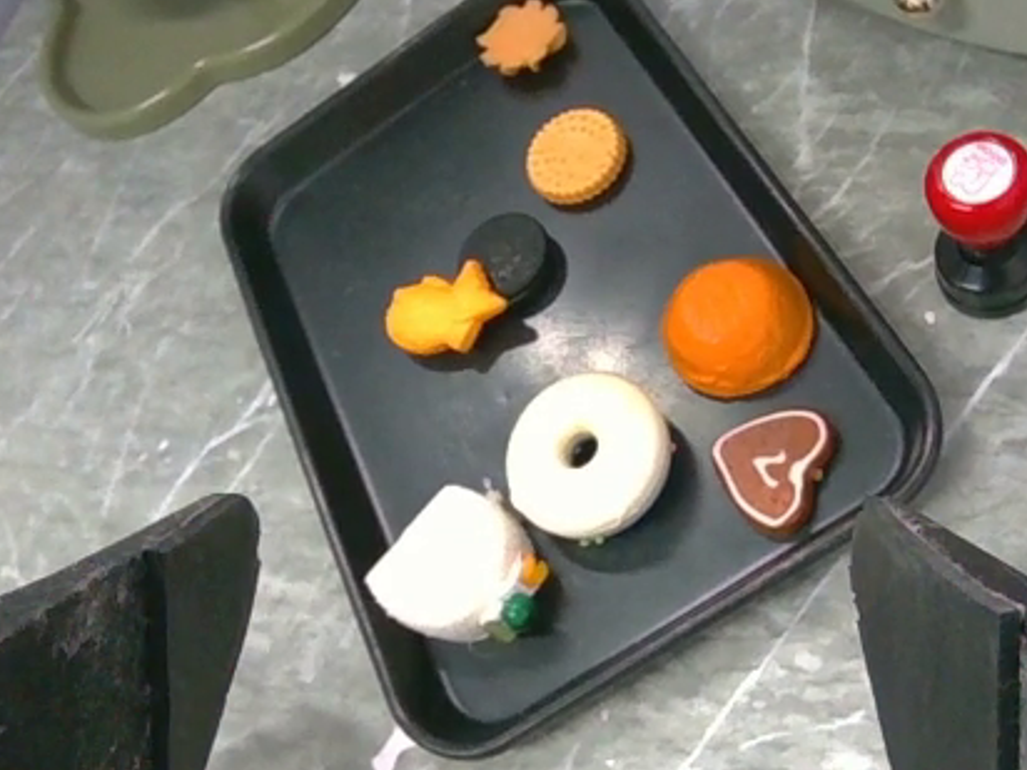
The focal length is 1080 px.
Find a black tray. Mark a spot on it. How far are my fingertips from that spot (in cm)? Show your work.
Where the fingertips would meet: at (551, 525), depth ≈ 14.9 cm
Black tray: at (357, 200), depth ≈ 56.2 cm
Ahead = object depth − fingertip depth = 56.2 − 14.9 = 41.3 cm
Right of the fingertips ≈ -11.6 cm
Down from the fingertips ≈ -11.6 cm
Straight-line distance = √(ahead² + right² + down²) = √(41.3² + (-11.6)² + (-11.6)²) = 44.4 cm
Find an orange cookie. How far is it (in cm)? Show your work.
Location: (577, 150)
Edges: (540, 193), (614, 119)
Size in pixels = √((614 − 540)² + (193 − 119)²) = 105 px
True size ≈ 4.8 cm
Depth = focal length × true size ÷ size in pixels = 1080 × 4.8 ÷ 105 = 49.4 cm
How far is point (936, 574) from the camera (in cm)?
11.3
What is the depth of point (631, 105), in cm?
51.6
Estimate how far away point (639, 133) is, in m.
0.509
